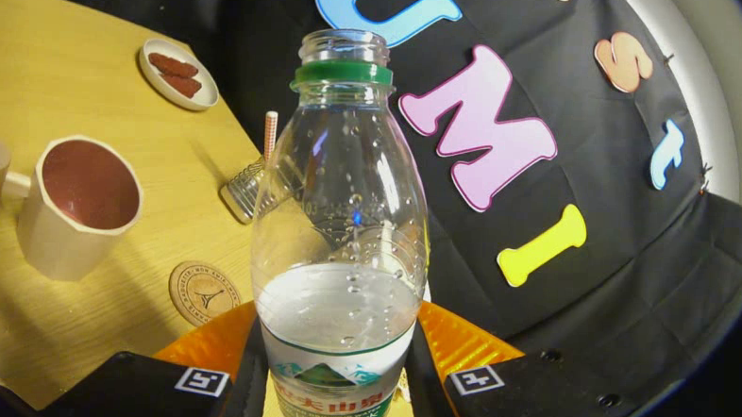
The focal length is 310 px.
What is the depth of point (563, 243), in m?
0.63
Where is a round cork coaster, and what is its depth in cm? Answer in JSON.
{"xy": [203, 292], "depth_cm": 26.9}
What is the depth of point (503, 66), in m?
0.61
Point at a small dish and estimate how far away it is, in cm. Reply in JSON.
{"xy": [157, 44], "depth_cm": 58.8}
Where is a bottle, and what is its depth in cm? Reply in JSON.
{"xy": [342, 208], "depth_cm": 8.7}
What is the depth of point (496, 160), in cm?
63.3
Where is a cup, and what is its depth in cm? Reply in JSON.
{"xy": [81, 191], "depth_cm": 17.7}
